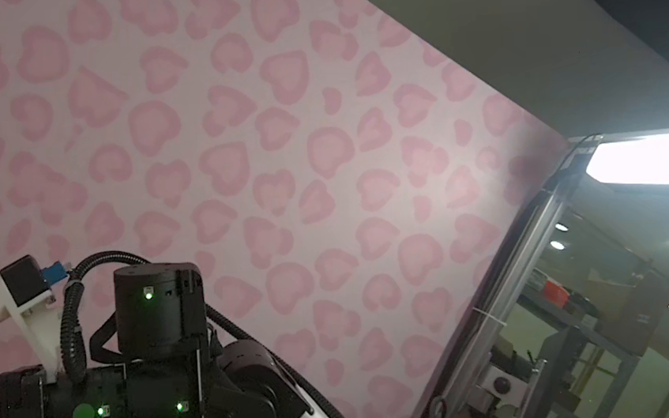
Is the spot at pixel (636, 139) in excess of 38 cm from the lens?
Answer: Yes
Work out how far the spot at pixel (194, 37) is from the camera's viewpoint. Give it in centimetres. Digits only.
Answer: 71.6
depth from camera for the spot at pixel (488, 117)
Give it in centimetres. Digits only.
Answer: 84.4
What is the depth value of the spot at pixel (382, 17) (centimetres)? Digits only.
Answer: 79.6
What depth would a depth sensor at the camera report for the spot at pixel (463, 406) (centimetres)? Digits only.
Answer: 80.2
